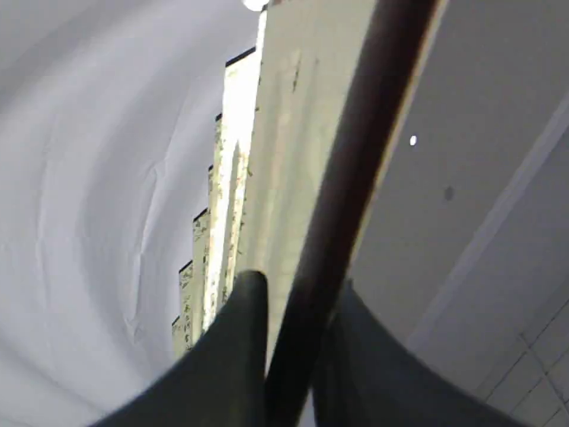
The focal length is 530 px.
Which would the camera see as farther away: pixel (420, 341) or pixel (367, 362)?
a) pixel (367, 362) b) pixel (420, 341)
b
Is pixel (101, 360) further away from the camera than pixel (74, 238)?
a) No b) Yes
b
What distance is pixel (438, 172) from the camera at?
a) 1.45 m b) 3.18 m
b
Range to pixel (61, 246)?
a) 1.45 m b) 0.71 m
a
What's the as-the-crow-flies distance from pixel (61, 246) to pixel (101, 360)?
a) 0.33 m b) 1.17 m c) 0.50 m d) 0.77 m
c
